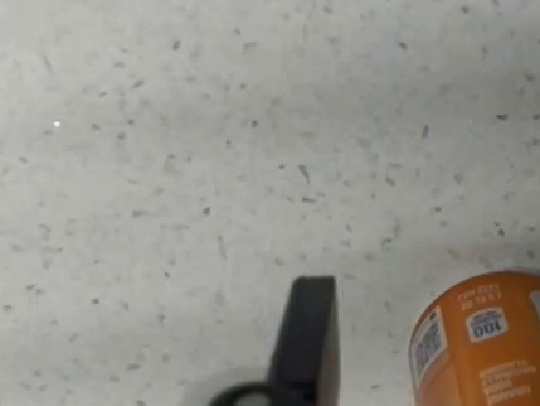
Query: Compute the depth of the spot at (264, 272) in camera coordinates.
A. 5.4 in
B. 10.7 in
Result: B. 10.7 in
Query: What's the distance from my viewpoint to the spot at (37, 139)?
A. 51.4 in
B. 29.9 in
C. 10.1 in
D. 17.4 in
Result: C. 10.1 in
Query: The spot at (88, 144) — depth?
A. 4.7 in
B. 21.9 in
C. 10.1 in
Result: C. 10.1 in
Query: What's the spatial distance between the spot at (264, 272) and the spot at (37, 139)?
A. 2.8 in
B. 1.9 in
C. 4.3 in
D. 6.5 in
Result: A. 2.8 in
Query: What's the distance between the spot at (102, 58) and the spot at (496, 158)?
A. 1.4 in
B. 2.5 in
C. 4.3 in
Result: C. 4.3 in
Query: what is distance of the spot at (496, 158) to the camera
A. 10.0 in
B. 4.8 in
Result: A. 10.0 in
